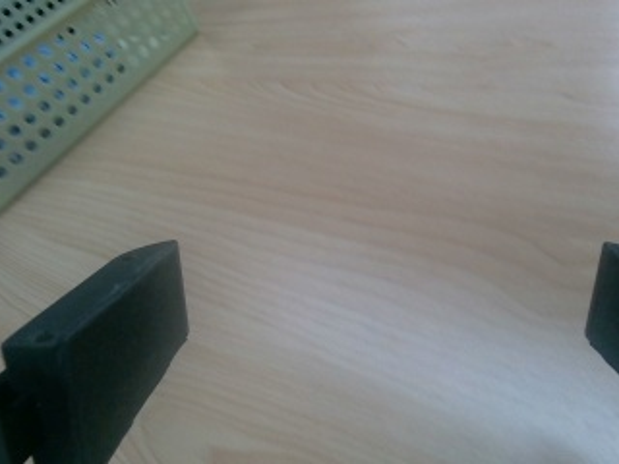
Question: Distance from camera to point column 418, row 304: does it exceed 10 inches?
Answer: No.

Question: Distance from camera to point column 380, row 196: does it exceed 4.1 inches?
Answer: Yes.

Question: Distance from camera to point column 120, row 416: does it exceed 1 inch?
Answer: Yes.

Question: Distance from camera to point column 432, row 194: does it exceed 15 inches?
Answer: No.

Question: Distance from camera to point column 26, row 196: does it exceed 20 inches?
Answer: No.

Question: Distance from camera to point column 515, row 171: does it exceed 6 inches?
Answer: Yes.

